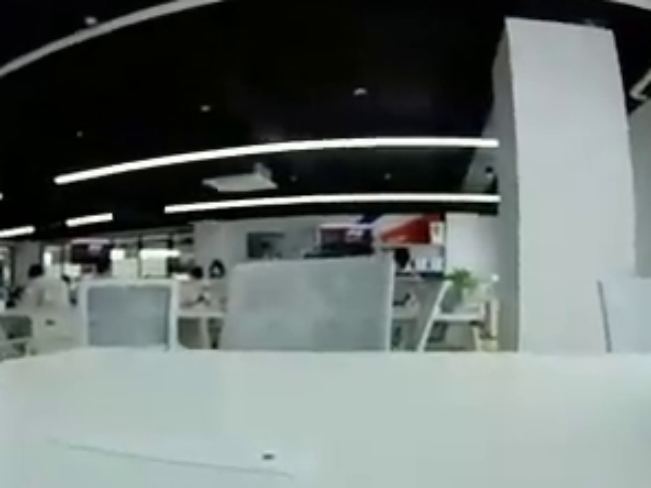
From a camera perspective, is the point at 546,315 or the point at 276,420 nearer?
the point at 276,420

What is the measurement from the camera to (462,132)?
13.558 feet

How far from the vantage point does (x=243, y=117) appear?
13.772 ft

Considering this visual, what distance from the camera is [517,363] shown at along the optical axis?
2.347 feet

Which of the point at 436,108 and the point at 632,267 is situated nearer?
the point at 632,267

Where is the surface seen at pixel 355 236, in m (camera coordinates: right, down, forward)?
(0.283, -0.076, 4.495)

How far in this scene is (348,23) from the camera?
9.684ft

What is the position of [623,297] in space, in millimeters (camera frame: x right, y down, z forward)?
(695, 104, 928)

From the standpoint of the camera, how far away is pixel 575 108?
248.8cm

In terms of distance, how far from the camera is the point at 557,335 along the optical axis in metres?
2.366

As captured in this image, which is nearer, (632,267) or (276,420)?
(276,420)

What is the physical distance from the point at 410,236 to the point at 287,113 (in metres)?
1.630

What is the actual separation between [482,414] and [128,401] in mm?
392

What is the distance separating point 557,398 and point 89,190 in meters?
5.434

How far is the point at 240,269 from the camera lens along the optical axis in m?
1.277

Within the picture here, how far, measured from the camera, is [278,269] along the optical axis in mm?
1225

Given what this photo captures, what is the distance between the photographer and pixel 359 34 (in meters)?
3.052

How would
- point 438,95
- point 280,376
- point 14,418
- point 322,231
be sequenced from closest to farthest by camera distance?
point 14,418, point 280,376, point 438,95, point 322,231

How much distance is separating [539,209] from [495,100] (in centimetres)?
97.6

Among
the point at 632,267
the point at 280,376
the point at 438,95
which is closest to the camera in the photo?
the point at 280,376

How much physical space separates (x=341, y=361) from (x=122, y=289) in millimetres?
1353

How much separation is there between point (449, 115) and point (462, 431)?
3930 mm

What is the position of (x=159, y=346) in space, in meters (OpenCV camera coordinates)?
(-0.711, 0.405, 1.853)
